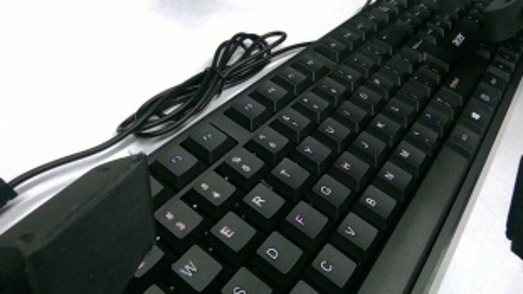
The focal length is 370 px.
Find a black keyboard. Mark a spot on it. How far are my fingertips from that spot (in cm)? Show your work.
Where the fingertips would meet: pixel (328, 166), depth ≈ 11.4 cm
Black keyboard: pixel (313, 182), depth ≈ 17.1 cm
Ahead = object depth − fingertip depth = 17.1 − 11.4 = 5.7 cm
Right of the fingertips ≈ -0.2 cm
Down from the fingertips ≈ 1.1 cm
Straight-line distance = √(ahead² + right² + down²) = √(5.7² + (-0.2)² + 1.1²) = 5.8 cm
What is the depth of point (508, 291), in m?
0.164
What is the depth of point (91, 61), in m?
0.231
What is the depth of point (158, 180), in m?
0.154
